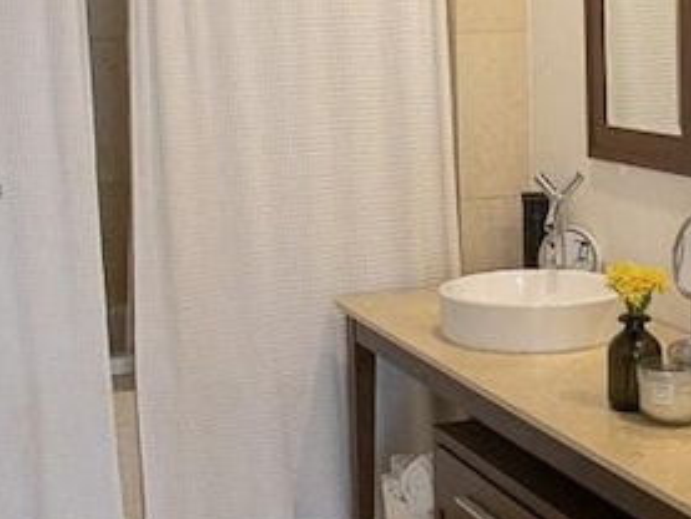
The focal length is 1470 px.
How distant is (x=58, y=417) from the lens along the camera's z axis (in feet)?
12.1

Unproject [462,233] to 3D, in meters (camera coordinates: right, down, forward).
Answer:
(0.32, -0.07, 3.95)

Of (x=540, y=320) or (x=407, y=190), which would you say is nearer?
(x=540, y=320)

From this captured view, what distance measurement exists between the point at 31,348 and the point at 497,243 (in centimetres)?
125

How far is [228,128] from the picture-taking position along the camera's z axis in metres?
3.68

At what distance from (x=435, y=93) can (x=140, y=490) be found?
4.15 ft

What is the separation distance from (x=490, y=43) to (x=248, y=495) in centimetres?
134

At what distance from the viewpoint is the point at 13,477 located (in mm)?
3679

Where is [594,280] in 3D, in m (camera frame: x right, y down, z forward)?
(0.60, 0.05, 3.52)

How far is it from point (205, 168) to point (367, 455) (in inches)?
33.5

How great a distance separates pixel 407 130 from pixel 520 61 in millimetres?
371

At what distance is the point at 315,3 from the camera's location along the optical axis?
12.1 ft

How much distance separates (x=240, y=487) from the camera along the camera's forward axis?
3867 millimetres

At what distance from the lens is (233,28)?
143 inches

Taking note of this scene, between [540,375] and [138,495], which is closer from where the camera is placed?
[540,375]

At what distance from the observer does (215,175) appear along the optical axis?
3685 mm

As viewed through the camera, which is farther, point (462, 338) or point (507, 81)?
point (507, 81)

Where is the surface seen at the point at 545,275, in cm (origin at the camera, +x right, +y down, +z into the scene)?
(49, 4, 362)

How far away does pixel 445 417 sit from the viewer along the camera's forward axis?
13.1ft

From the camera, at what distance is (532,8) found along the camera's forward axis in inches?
151

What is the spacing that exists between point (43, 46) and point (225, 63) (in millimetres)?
439
